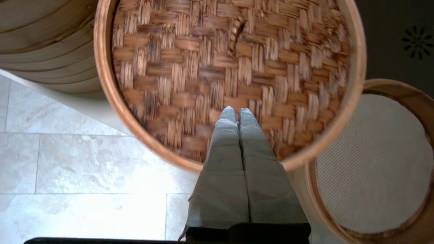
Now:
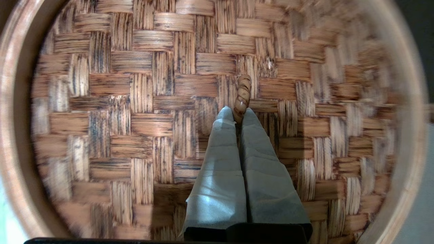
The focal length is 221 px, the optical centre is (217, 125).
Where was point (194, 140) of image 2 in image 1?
[212, 55]
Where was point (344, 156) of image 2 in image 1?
[308, 79]
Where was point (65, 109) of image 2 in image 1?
[134, 32]
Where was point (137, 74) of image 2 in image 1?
[180, 12]
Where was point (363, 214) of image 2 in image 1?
[320, 122]
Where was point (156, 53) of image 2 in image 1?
[193, 1]
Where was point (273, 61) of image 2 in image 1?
[265, 13]
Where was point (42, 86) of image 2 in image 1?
[121, 18]
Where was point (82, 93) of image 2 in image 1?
[145, 23]
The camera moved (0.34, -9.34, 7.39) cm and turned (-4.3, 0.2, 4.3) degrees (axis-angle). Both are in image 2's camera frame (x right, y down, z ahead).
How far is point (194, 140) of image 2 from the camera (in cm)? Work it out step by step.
Match in image 1: (212, 55)
Lens distortion: small
With the camera's turn undone = (212, 55) rotated by (4.3, -0.2, -4.3) degrees = (205, 37)
Parallax in y = 37 − 140 = -103 px
Pixels from centre = 37 − 125 = -88 px
Depth = (focal length × move down − pixels from centre × move ahead) / parallax = (221 × (-9.34) − (-88) × 7.39) / (-103) = (-2064.14 − (-650.32)) / (-103) = -1413.82 / (-103) = 13.7 cm
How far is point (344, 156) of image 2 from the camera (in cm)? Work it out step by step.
Match in image 1: (308, 79)
Lens distortion: small
With the camera's turn undone = (308, 79) rotated by (4.3, -0.2, -4.3) degrees = (305, 55)
Parallax in y = 55 − 156 = -101 px
Pixels from centre = 55 − 125 = -70 px
Depth = (focal length × move down − pixels from centre × move ahead) / parallax = (221 × (-9.34) − (-70) × 7.39) / (-101) = (-2064.14 − (-517.3)) / (-101) = -1546.84 / (-101) = 15.3 cm
